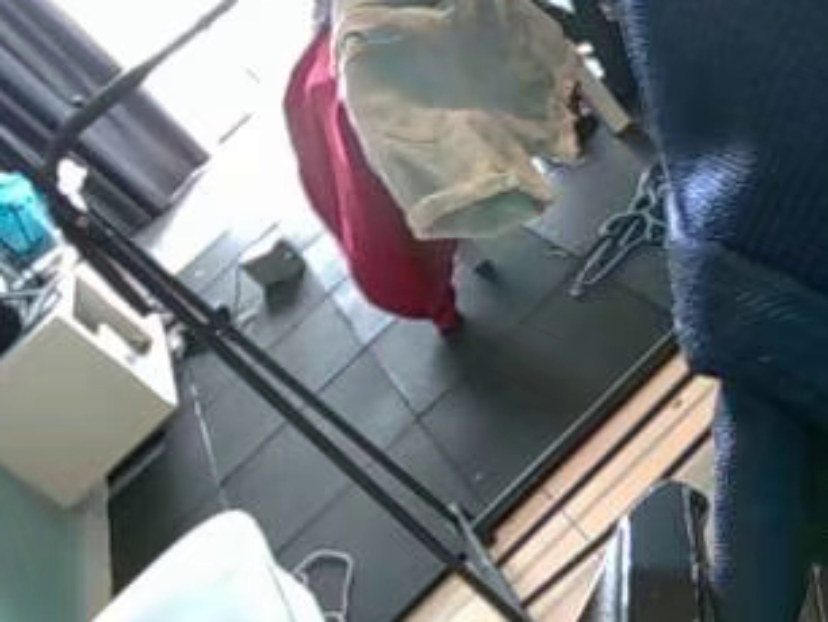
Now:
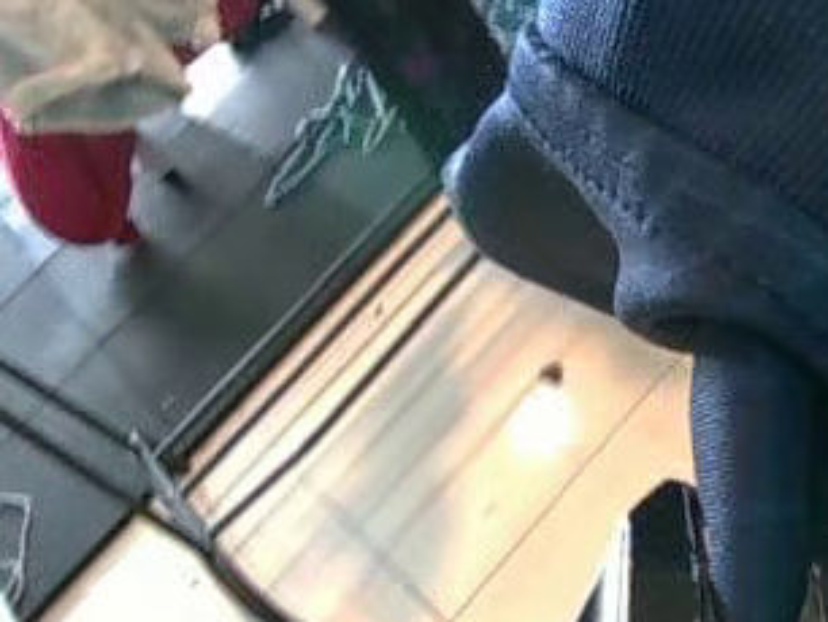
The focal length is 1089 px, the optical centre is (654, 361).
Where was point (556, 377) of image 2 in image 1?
out of view
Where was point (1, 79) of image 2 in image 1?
[408, 196]
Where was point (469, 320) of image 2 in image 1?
hidden
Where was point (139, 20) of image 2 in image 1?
[512, 141]
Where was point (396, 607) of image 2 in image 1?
out of view
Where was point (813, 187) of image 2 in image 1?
moved
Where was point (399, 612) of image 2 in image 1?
out of view
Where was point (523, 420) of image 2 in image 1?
hidden
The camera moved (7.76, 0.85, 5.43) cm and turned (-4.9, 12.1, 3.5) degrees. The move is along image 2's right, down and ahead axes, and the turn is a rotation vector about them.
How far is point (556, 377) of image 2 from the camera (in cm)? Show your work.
Match in image 1: out of view, so can't triangulate
Estimated depth ≈ 124.8 cm
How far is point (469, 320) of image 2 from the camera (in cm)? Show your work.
Match in image 1: hidden, so can't triangulate
Estimated depth ≈ 137.0 cm
